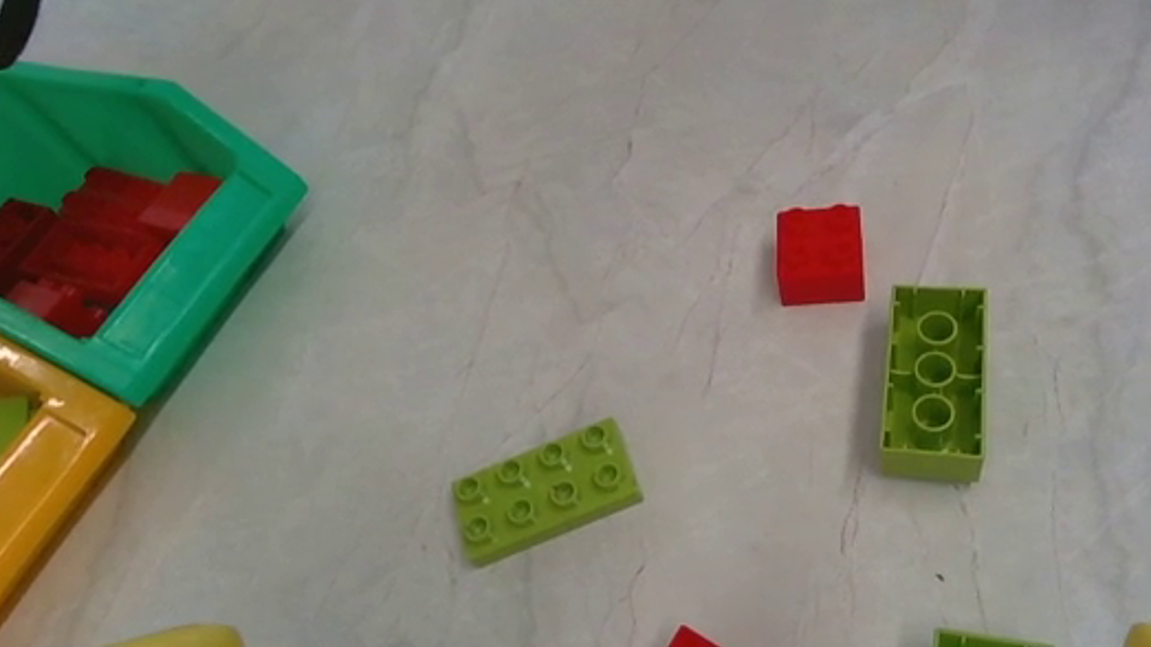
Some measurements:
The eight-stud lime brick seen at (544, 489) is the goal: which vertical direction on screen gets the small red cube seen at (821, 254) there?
down
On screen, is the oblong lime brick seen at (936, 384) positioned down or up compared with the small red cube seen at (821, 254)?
down
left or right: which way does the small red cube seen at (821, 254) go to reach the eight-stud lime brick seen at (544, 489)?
left
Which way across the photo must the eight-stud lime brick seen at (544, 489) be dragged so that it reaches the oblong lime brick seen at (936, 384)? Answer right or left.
right
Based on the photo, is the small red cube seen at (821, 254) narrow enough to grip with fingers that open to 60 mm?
yes
